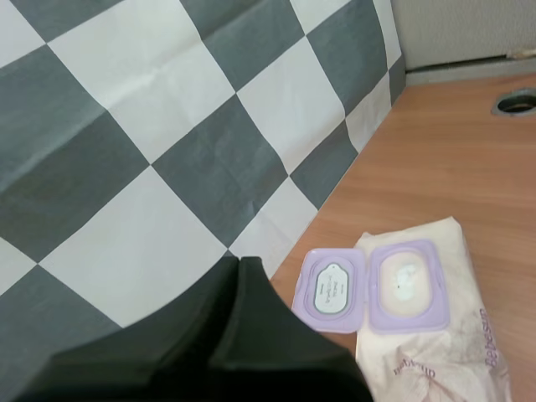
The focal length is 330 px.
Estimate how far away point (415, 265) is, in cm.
31.8
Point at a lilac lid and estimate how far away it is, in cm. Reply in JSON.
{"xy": [328, 303], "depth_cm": 32.1}
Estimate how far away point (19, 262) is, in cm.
30.8
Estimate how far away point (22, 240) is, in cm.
30.7
